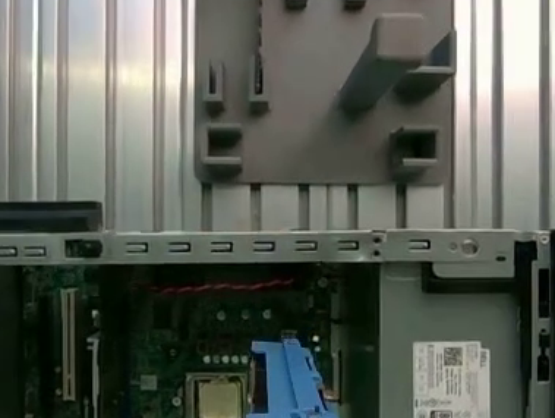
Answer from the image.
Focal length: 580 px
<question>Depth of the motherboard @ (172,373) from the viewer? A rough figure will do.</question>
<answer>18 in</answer>
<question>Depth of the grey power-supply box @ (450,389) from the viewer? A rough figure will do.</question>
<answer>12 in</answer>
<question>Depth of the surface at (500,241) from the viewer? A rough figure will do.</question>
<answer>12 in</answer>
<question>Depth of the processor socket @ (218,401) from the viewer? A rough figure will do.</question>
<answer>17 in</answer>
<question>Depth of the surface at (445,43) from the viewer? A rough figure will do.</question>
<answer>18 in</answer>
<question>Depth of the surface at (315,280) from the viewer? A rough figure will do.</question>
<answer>18 in</answer>
